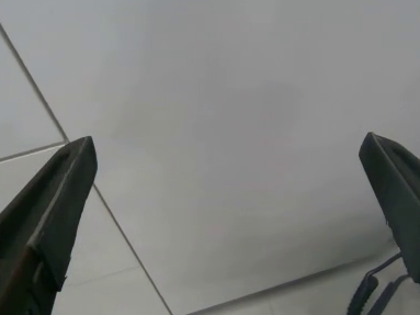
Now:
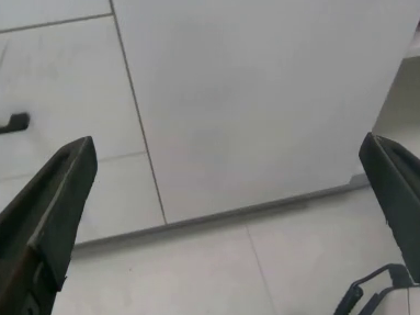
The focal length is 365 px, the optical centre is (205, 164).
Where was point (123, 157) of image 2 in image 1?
[109, 276]
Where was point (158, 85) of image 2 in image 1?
[144, 205]
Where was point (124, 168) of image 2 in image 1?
[113, 284]
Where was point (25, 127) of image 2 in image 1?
out of view
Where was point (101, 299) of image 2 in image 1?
out of view
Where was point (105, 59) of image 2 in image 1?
hidden
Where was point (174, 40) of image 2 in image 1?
[159, 157]
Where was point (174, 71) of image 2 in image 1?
[164, 189]
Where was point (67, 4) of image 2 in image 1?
out of view
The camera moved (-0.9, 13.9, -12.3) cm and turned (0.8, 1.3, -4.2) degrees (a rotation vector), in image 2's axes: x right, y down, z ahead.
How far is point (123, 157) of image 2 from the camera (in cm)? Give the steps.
In image 1: (109, 276)
Lens distortion: small
Corrected for the turn = (109, 276) rotated by (-0.8, -1.3, 4.2) degrees = (91, 275)
Shift in y = 275 - 157 = 118 px
Pixels from centre = 275 - 164 = 111 px
Depth = (focal length × move down - pixels from centre × move ahead) / shift = (365 × 13.9 - 111 × (-12.3)) / 118 = (5073.5 - (-1365.3)) / 118 = 6438.8 / 118 = 54.6 cm
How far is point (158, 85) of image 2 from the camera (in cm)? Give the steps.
In image 1: (144, 205)
Lens distortion: small
Corrected for the turn = (144, 205) rotated by (-0.8, -1.3, 4.2) degrees = (132, 205)
Shift in y = 205 - 85 = 120 px
Pixels from centre = 205 - 164 = 41 px
Depth = (focal length × move down - pixels from centre × move ahead) / shift = (365 × 13.9 - 41 × (-12.3)) / 120 = (5073.5 - (-504.3)) / 120 = 5577.8 / 120 = 46.5 cm
